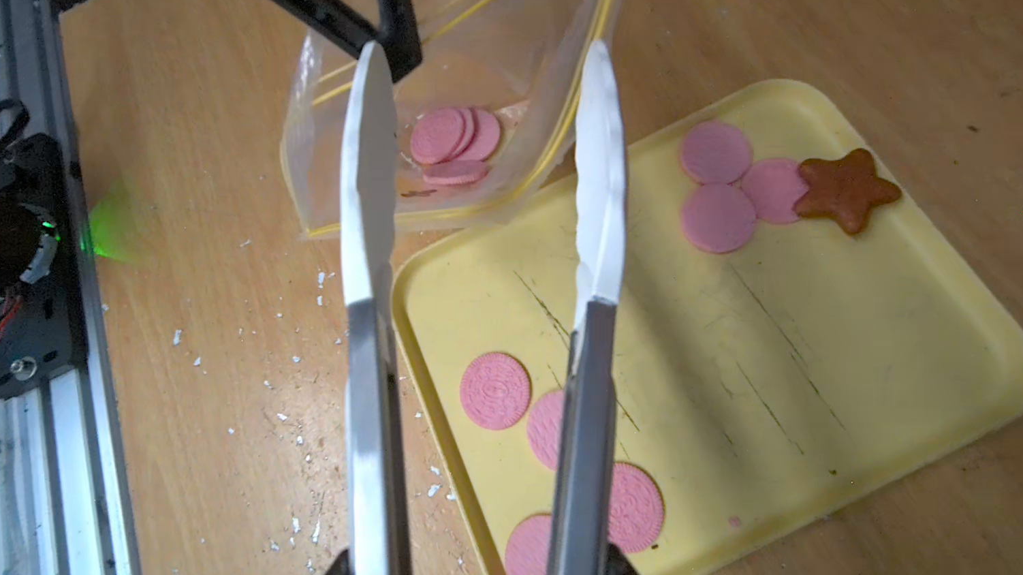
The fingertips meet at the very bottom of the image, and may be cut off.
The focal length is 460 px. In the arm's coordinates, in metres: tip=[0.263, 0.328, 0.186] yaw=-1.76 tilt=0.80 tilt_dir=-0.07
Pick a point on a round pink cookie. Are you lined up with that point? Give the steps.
Round pink cookie: pixel (492, 385)
Where the gripper would land, going straight down: (505, 512)
Offset right in the image ≈ -0.007 m
Offset up in the image ≈ 0.066 m
Image right, in the arm's axes = (cos(yaw), sin(yaw)) = (cos(-1.76), sin(-1.76)) = (-0.188, -0.982)
Image up, in the arm's axes = (-sin(yaw), cos(yaw)) = (0.982, -0.188)
Move = offset right * image right + offset up * image up = -0.007 * (-0.188, -0.982) + 0.066 * (0.982, -0.188) = (0.066, -0.006) m
Target = tip + move = (0.263, 0.328) + (0.066, -0.006) = (0.329, 0.322) m
Length of the move = sqrt(0.066^2 + (-0.006)^2) = 0.066 m
Lined up (within 0.02 m)? 0.066 >= 0.02, so no
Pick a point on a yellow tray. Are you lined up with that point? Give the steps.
Yellow tray: pixel (820, 357)
Where the gripper would land, going straight down: (505, 512)
Offset right in the image ≈ 0.178 m
Offset up in the image ≈ 0.078 m
Image right, in the arm's axes = (cos(yaw), sin(yaw)) = (cos(-1.76), sin(-1.76)) = (-0.188, -0.982)
Image up, in the arm's axes = (-sin(yaw), cos(yaw)) = (0.982, -0.188)
Move = offset right * image right + offset up * image up = 0.178 * (-0.188, -0.982) + 0.078 * (0.982, -0.188) = (0.043, -0.189) m
Target = tip + move = (0.263, 0.328) + (0.043, -0.189) = (0.306, 0.139) m
Length of the move = sqrt(0.043^2 + (-0.189)^2) = 0.194 m
Lined up (within 0.02 m)? 0.194 >= 0.02, so no
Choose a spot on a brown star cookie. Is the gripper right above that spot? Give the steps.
Brown star cookie: pixel (847, 189)
Where the gripper would land, going straight down: (505, 512)
Offset right in the image ≈ 0.203 m
Offset up in the image ≈ 0.167 m
Image right, in the arm's axes = (cos(yaw), sin(yaw)) = (cos(-1.76), sin(-1.76)) = (-0.188, -0.982)
Image up, in the arm's axes = (-sin(yaw), cos(yaw)) = (0.982, -0.188)
Move = offset right * image right + offset up * image up = 0.203 * (-0.188, -0.982) + 0.167 * (0.982, -0.188) = (0.126, -0.231) m
Target = tip + move = (0.263, 0.328) + (0.126, -0.231) = (0.389, 0.097) m
Length of the move = sqrt(0.126^2 + (-0.231)^2) = 0.263 m
Lined up (within 0.02 m)? 0.263 >= 0.02, so no
